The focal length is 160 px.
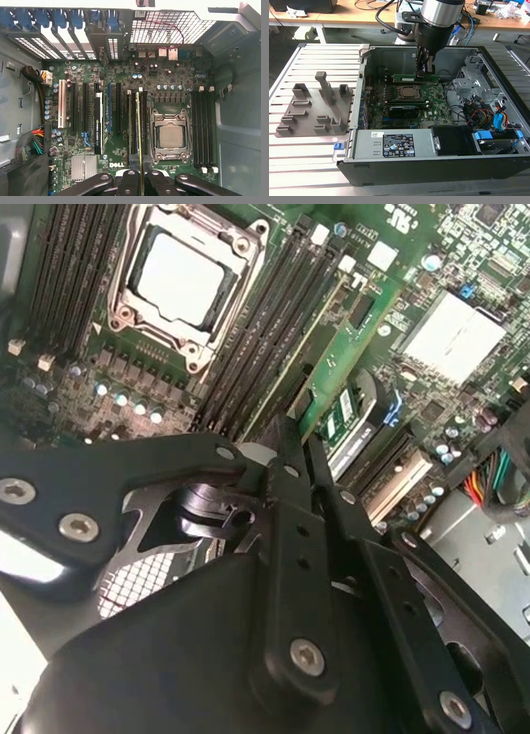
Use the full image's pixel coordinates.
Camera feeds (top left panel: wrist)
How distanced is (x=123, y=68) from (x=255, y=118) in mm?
225

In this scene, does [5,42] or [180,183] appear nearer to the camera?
[180,183]

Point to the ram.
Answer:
[137, 130]

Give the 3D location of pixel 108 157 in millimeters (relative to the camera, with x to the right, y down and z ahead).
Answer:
(-39, 104, 296)

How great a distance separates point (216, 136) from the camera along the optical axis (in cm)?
30.7

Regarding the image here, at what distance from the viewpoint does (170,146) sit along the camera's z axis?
296mm

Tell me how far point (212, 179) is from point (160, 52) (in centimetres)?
25.6

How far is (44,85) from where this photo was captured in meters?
0.287

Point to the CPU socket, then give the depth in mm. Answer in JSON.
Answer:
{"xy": [170, 136], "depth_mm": 297}

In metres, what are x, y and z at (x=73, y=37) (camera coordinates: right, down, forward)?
(-0.074, -0.083, 0.212)

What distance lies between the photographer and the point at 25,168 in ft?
0.671

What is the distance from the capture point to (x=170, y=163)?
300 mm

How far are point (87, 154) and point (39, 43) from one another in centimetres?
19.7

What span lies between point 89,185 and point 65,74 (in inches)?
9.53

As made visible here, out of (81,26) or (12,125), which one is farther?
(12,125)

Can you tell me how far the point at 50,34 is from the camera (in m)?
0.205

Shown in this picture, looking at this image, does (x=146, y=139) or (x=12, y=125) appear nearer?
(x=12, y=125)

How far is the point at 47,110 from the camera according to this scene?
287 millimetres

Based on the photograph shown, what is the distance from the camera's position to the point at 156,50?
0.960 feet
